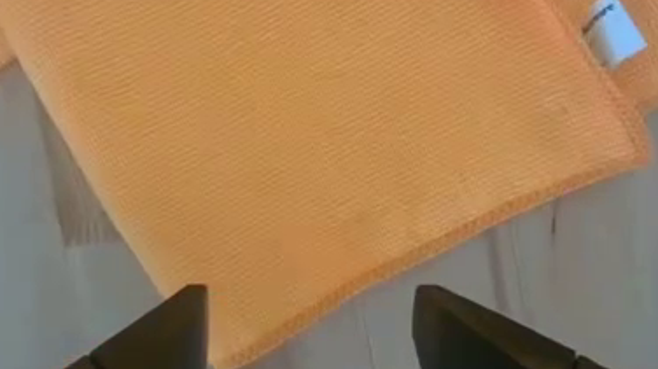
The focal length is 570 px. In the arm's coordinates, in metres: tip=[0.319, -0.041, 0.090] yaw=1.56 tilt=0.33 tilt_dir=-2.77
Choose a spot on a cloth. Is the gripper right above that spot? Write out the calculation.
Cloth: at (328, 90)
Where the gripper would land: (320, 248)
Gap right in the image ~ 0.002 m
Gap up in the image ~ 0.053 m
Image right, in the arm's axes = (cos(yaw), sin(yaw)) = (cos(1.56), sin(1.56)) = (0.011, 1.000)
Image up, in the arm's axes = (-sin(yaw), cos(yaw)) = (-1.000, 0.011)
Move = gap right * image right + gap up * image up = 0.002 * (0.011, 1.000) + 0.053 * (-1.000, 0.011) = (-0.053, 0.003) m
Target = tip + move = (0.319, -0.041) + (-0.053, 0.003) = (0.266, -0.038) m
Distance to move = sqrt((-0.053)**2 + 0.003**2) = 0.053 m
Lined up (within 0.02 m)? 0.053 >= 0.02, so no
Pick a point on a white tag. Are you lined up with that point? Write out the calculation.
White tag: at (611, 32)
Where the gripper would land: (320, 248)
Gap right in the image ~ 0.096 m
Gap up in the image ~ 0.073 m
Image right, in the arm's axes = (cos(yaw), sin(yaw)) = (cos(1.56), sin(1.56)) = (0.011, 1.000)
Image up, in the arm's axes = (-sin(yaw), cos(yaw)) = (-1.000, 0.011)
Move = gap right * image right + gap up * image up = 0.096 * (0.011, 1.000) + 0.073 * (-1.000, 0.011) = (-0.072, 0.097) m
Target = tip + move = (0.319, -0.041) + (-0.072, 0.097) = (0.247, 0.056) m
Distance to move = sqrt((-0.072)**2 + 0.097**2) = 0.121 m
Lined up (within 0.02 m)? 0.121 >= 0.02, so no
